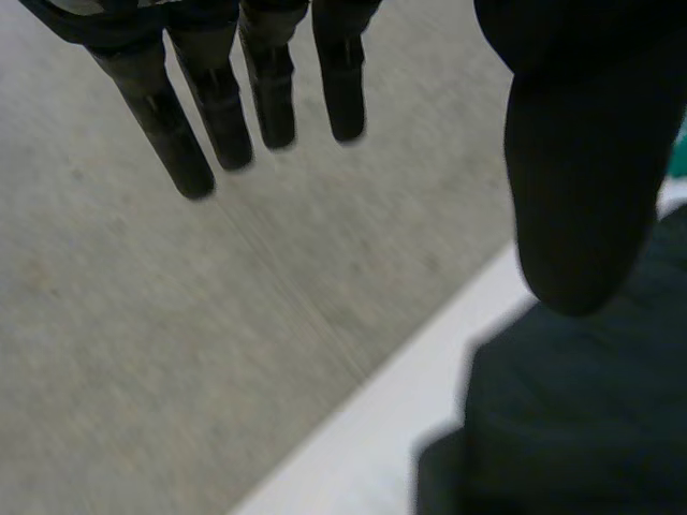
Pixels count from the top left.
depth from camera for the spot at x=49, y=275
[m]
Looks like 0.536 m.
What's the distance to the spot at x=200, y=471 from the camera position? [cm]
That's 56.8 cm.
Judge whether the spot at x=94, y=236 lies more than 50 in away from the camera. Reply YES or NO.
NO
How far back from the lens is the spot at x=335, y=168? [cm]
Somewhere near 67.5 cm.
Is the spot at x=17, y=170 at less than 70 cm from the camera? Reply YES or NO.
YES
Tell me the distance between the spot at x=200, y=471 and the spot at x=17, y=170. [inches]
About 18.2 in apart.
